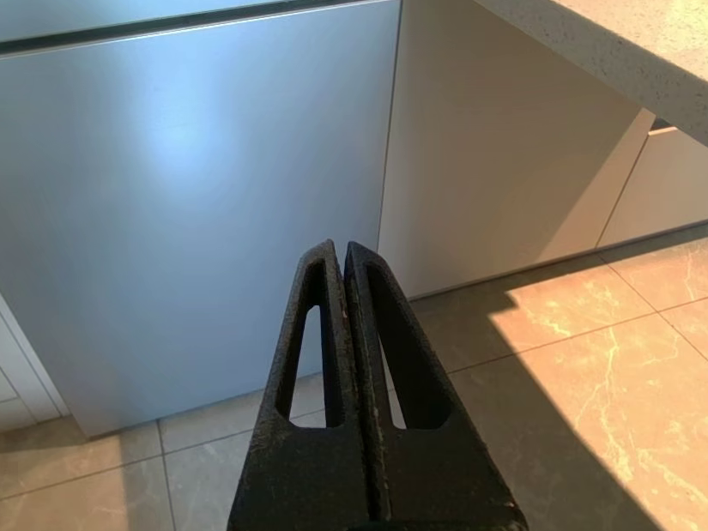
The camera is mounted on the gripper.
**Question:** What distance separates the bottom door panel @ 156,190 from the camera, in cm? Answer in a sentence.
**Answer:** It's about 77.2 cm away.

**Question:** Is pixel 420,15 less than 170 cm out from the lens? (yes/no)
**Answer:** yes

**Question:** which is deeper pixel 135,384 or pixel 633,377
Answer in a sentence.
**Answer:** My answer is pixel 633,377.

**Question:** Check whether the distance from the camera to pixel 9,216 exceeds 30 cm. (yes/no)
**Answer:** yes

